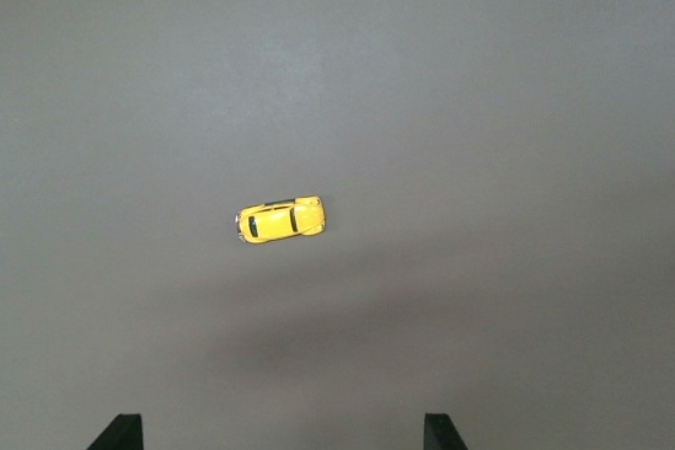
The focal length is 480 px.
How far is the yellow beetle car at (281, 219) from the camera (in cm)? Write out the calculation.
Actual span ~ 10.7 cm
Opposite edges: (237, 226), (323, 213)
Apparent span = sqrt((323 - 237)**2 + (226 - 213)**2) = 87 px
Depth = focal length * actual span / apparent span = 480 * 10.7 / 87 = 59.0 cm
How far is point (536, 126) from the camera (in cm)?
58.8
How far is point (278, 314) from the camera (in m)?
0.630
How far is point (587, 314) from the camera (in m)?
0.636
